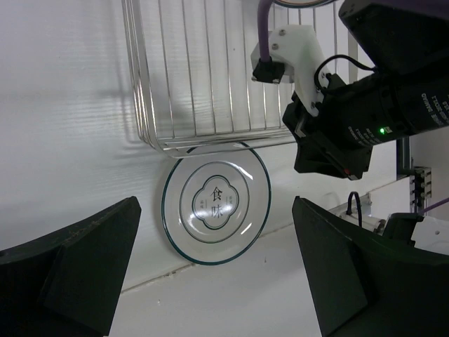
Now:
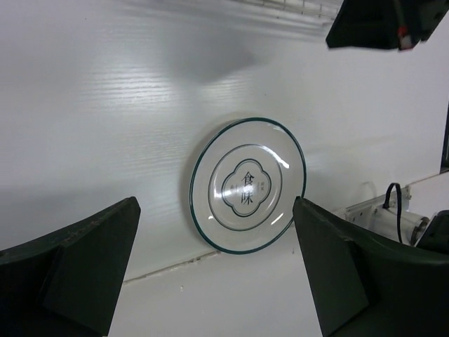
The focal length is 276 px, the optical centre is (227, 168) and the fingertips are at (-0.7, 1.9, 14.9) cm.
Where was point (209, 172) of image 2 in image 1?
[179, 190]
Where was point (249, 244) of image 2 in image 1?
[222, 255]
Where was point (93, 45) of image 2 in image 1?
[67, 80]
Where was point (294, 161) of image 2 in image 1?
[258, 175]
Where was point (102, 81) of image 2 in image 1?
[76, 110]
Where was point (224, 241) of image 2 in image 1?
[198, 254]
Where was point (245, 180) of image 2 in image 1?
[213, 195]
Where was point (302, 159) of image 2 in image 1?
[266, 172]
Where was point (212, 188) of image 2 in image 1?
[182, 204]
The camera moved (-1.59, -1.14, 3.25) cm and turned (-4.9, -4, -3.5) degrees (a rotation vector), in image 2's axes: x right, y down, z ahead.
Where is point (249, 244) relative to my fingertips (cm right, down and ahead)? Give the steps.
Match in image 1: (222, 255)
Lens distortion: small
With the camera's turn undone = (222, 255) rotated by (4.9, 4, 3.5) degrees = (237, 230)
Shift in y = 230 - 244 = -14 px
Pixels from centre = 230 - 168 = 62 px
Depth = (focal length * move down - pixels from centre * move ahead) / shift = (276 * (-1.14) - 62 * 3.25) / (-14) = (-314.64 - 201.5) / (-14) = -516.14 / (-14) = 36.9 cm
Right of the camera = (x - centre x) * depth / focal length = (249 - 227) * 36.9 / 276 = 2.9 cm
Down from the camera = (y - centre y) * depth / focal length = (244 - 168) * 36.9 / 276 = 10.2 cm
Offset = (right, down, depth) - fingertips = (2.9, 10.2, 36.9) - (-0.7, 1.9, 14.9) = (3.6, 8.3, 22.0) cm
Between the fingers? no
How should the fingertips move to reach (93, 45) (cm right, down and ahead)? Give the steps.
Match in image 1: (67, 80)
Lens distortion: small
With the camera's turn undone = (67, 80) rotated by (4.9, 4, 3.5) degrees = (93, 48)
Shift in y = 48 - 45 = 3 px, too small to triangulate
Depth by eye ≈ 25.4 cm
Right of the camera ≈ -12.4 cm
Down from the camera ≈ -11.5 cm
Offset = (right, down, depth) - fingertips = (-12.4, -11.5, 25.4) - (-0.7, 1.9, 14.9) = (-11.7, -13.4, 10.5) cm
Between the fingers? no
